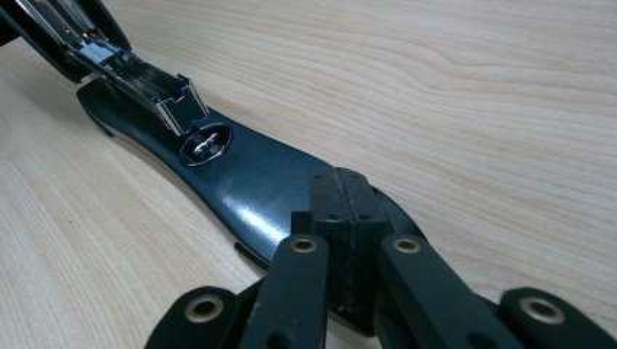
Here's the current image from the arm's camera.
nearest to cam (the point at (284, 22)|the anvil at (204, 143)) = anvil at (204, 143)
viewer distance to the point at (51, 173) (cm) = 18.9
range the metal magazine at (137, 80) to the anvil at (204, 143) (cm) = 5.0
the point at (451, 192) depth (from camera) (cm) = 12.9
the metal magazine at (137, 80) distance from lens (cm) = 16.0
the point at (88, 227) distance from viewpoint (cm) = 15.6
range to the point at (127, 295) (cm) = 12.8
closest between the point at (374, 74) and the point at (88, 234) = point at (88, 234)
